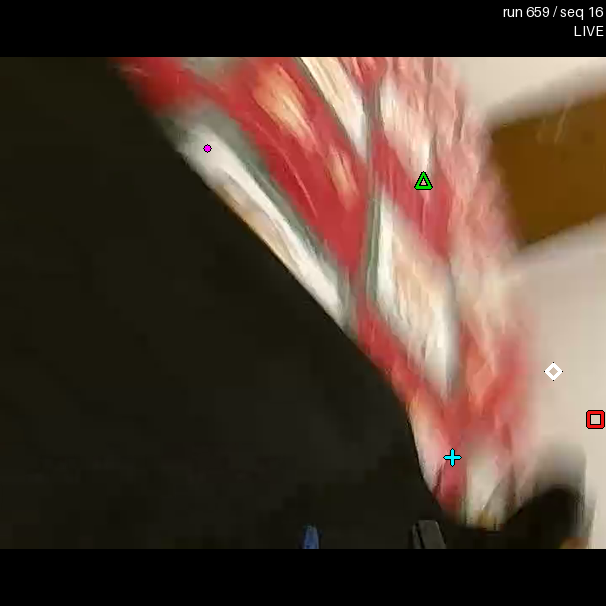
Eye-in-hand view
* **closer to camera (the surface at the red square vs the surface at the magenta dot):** the surface at the magenta dot
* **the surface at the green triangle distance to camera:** 0.38 metres
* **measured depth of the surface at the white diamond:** 2.27 metres
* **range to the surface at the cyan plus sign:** 0.22 metres
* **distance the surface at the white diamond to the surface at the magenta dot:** 2.48 metres
